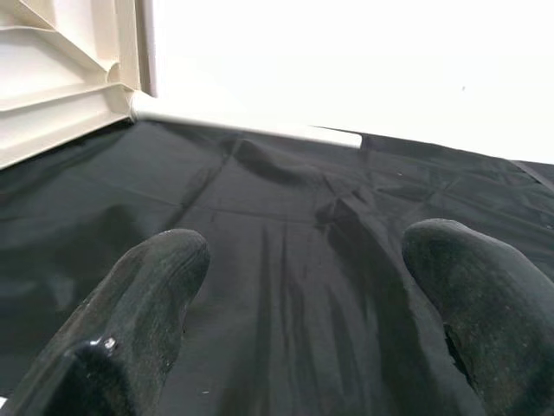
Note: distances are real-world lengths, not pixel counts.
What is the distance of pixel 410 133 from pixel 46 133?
475 mm

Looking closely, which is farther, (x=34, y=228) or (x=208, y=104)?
(x=208, y=104)

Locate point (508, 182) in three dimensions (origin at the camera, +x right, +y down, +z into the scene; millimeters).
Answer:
(337, -30, 507)

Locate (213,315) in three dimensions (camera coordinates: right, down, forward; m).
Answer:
(-0.042, 0.075, 0.232)

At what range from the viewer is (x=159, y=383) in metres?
0.07

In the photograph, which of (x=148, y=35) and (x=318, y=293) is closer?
(x=318, y=293)

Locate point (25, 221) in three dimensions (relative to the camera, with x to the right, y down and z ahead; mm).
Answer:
(-216, 16, 301)

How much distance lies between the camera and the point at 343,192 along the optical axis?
430mm

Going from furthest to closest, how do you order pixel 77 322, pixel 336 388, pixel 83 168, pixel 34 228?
pixel 83 168 → pixel 34 228 → pixel 336 388 → pixel 77 322

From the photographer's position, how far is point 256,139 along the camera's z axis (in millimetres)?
545

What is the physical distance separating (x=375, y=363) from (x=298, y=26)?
1.439 feet

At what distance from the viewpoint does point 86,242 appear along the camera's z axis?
283mm

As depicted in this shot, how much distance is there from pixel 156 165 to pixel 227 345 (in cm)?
29.0

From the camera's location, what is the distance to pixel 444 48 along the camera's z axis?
0.47m

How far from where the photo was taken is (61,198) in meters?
0.34

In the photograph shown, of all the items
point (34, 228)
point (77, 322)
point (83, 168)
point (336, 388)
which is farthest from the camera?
point (83, 168)

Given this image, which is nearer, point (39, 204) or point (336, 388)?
point (336, 388)

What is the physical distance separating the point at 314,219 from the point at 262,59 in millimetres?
275

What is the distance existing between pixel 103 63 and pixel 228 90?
0.573 ft

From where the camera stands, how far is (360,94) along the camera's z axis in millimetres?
506

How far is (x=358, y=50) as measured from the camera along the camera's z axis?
48.5 centimetres

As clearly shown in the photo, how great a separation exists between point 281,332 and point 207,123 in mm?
401

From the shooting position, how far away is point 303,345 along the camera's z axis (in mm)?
220
